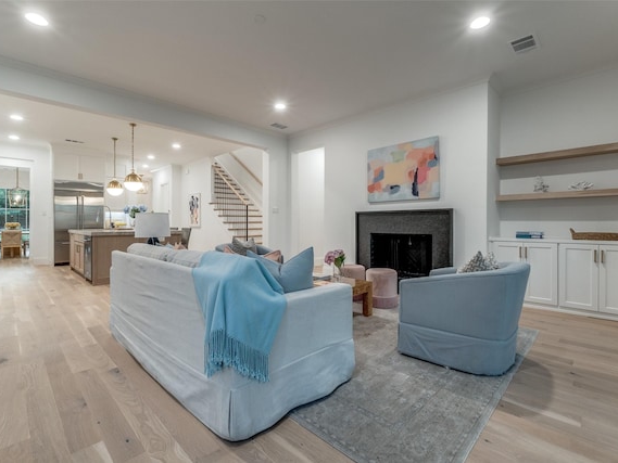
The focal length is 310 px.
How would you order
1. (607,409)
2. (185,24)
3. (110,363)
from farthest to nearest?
(185,24)
(110,363)
(607,409)

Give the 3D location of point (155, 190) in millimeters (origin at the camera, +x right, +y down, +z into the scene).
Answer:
(-5399, -1451, 10756)

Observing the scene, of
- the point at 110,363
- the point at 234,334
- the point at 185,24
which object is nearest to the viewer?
the point at 234,334

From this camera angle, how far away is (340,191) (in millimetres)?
5526

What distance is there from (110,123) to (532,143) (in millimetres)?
6779

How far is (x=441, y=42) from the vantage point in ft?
10.5

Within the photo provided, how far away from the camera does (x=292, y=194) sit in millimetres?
6519

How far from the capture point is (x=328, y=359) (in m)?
1.93

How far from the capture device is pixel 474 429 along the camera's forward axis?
1.64 meters

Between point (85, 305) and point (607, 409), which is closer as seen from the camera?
point (607, 409)

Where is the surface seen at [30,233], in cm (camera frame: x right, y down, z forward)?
(-693, 5, 751)

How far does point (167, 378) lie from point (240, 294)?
2.99 ft

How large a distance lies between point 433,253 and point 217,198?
599 centimetres

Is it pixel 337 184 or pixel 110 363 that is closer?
pixel 110 363

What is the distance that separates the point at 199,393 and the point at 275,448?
19.3 inches

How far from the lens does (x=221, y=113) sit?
5.09 m

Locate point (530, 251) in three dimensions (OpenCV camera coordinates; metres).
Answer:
(2.70, 0.24, 3.90)

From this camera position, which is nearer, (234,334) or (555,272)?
(234,334)

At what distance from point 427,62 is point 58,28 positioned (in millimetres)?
3756

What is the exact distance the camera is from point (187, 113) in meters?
4.88

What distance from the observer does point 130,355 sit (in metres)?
2.46

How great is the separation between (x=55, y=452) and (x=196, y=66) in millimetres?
3656

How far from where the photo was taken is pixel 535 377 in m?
2.21
